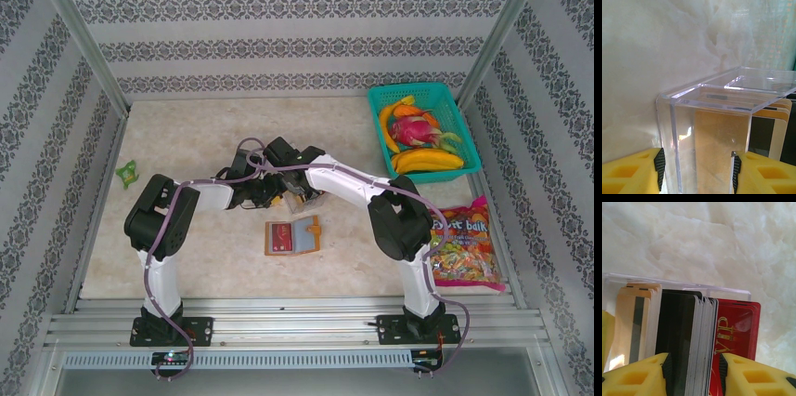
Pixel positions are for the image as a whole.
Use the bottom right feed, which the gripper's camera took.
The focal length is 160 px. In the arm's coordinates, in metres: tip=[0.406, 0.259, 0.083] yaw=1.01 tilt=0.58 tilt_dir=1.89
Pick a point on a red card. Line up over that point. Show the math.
Red card: pixel (737, 327)
Spot straight below the gripper: (696, 360)
Error right in the image ≈ 0.032 m
Error up in the image ≈ 0.017 m
Image right, in the arm's axes = (cos(yaw), sin(yaw)) = (cos(1.01), sin(1.01)) = (0.532, 0.847)
Image up, in the arm's axes = (-sin(yaw), cos(yaw)) = (-0.847, 0.532)
Move = error right * image right + error up * image up = 0.032 * (0.532, 0.847) + 0.017 * (-0.847, 0.532) = (0.003, 0.036) m
Goal = tip + move = (0.406, 0.259) + (0.003, 0.036) = (0.409, 0.295) m
Length of the move = sqrt(0.003^2 + 0.036^2) = 0.036 m
Lined up to begin with (within 0.02 m)? 0.036 >= 0.02, so no
